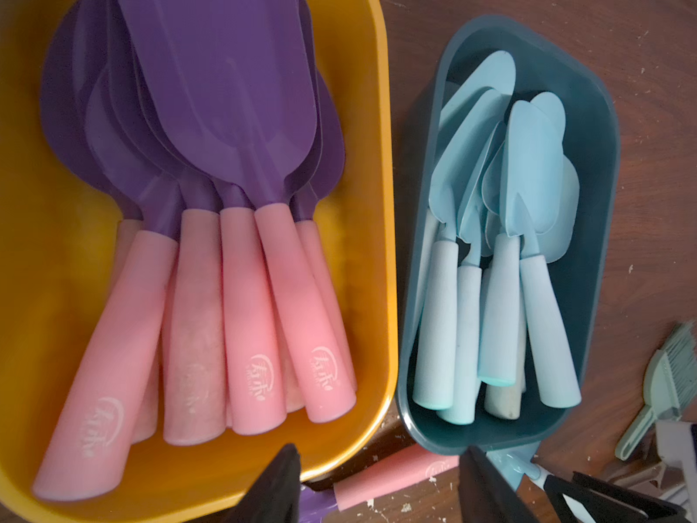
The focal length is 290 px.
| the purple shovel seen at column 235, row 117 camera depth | 0.13 m |
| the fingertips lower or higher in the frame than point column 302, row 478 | Higher |
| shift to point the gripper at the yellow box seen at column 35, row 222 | Left 0.15 m and up 0.05 m |
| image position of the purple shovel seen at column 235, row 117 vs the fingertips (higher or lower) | Higher |
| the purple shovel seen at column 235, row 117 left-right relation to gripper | Left |
